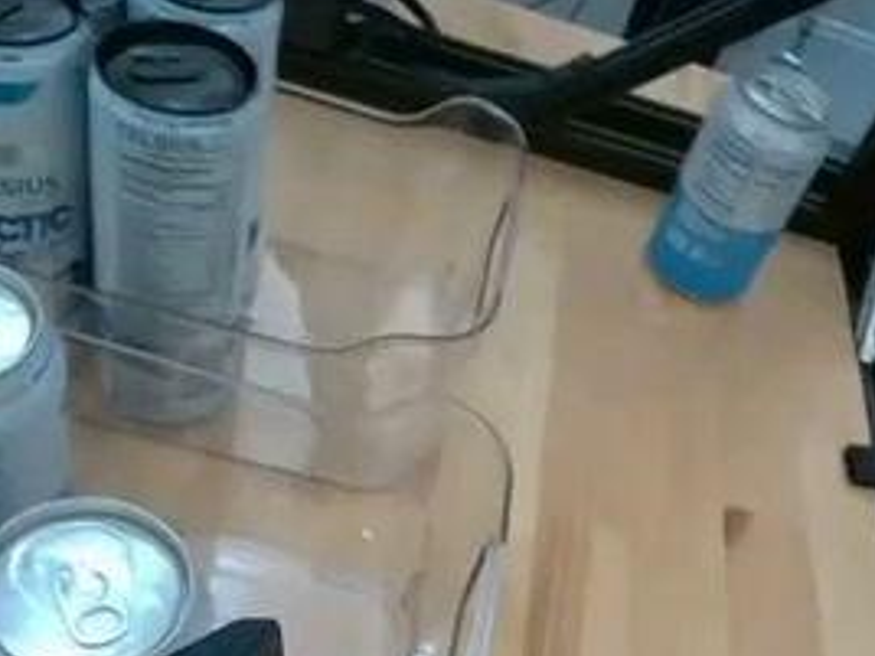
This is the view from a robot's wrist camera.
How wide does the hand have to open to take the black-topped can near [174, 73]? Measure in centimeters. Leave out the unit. 5.2
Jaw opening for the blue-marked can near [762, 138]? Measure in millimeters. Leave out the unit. 63
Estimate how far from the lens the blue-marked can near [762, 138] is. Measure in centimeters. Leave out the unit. 53.6
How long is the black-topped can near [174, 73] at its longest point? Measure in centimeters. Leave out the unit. 16.2
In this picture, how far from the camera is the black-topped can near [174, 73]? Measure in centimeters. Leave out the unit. 36.1
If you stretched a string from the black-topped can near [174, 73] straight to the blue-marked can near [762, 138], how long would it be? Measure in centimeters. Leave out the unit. 29.9
